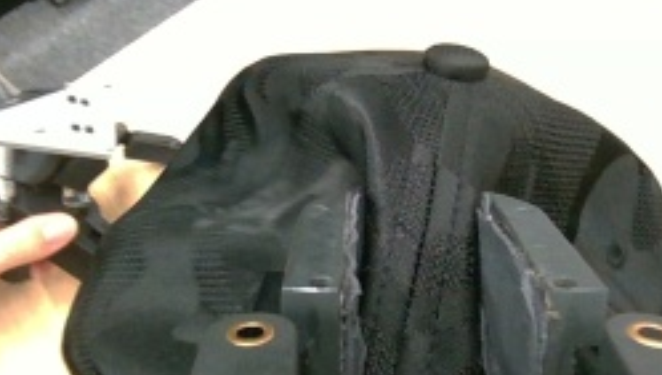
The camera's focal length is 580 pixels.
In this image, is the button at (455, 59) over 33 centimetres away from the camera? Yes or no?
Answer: no
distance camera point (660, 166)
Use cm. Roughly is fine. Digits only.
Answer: 39
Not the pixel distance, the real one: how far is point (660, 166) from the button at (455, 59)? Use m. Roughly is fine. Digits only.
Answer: 0.32
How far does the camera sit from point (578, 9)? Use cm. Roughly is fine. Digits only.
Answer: 48
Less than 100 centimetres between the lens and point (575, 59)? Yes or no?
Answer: yes
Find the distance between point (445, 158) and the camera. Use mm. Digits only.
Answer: 121
